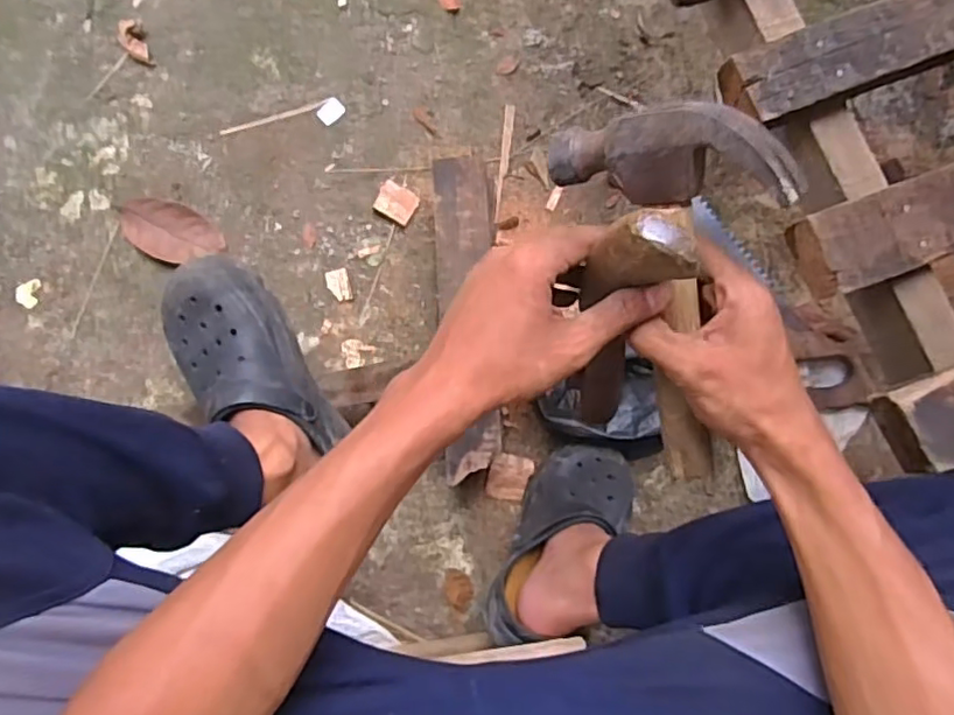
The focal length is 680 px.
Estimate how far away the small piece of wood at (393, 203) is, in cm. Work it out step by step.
Endpoints: (378, 191), (416, 213)
Actual size ≈ 5.4 cm
Apparent size = √((416 - 378)² + (213 - 191)²) = 44 px
Depth = focal length · actual size / apparent size = 680 · 5.4 / 44 = 83.5 cm
